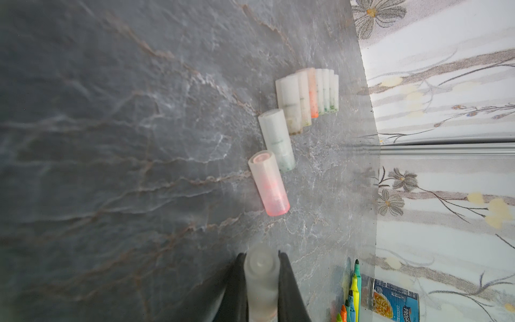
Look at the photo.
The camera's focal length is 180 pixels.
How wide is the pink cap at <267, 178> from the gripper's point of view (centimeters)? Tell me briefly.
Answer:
The breadth of the pink cap at <267, 178> is about 1.5cm.
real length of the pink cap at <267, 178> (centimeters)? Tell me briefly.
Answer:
Based on the photo, the length of the pink cap at <267, 178> is estimated at 3.8cm.
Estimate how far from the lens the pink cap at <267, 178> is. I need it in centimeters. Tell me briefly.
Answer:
From where the picture was taken, the pink cap at <267, 178> is about 10.1cm away.
